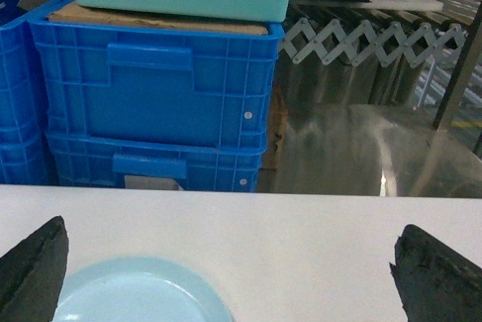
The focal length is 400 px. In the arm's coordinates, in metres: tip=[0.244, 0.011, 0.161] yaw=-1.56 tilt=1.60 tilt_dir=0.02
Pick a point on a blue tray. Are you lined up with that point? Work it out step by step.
Blue tray: at (139, 319)
Where the gripper would land if lowered vertically: below the picture
Error right in the picture: about -0.056 m
Error up in the picture: about 0.165 m
Picture right, in the arm's axes = (cos(yaw), sin(yaw)) = (cos(-1.56), sin(-1.56)) = (0.011, -1.000)
Picture up, in the arm's axes = (-sin(yaw), cos(yaw)) = (1.000, 0.011)
Move = error right * picture right + error up * picture up = -0.056 * (0.011, -1.000) + 0.165 * (1.000, 0.011) = (0.164, 0.058) m
New position = tip + move = (0.244, 0.011) + (0.164, 0.058) = (0.408, 0.069) m
Distance to move = sqrt(0.164^2 + 0.058^2) = 0.174 m
Lined up (within 0.02 m)? 0.174 >= 0.02, so no
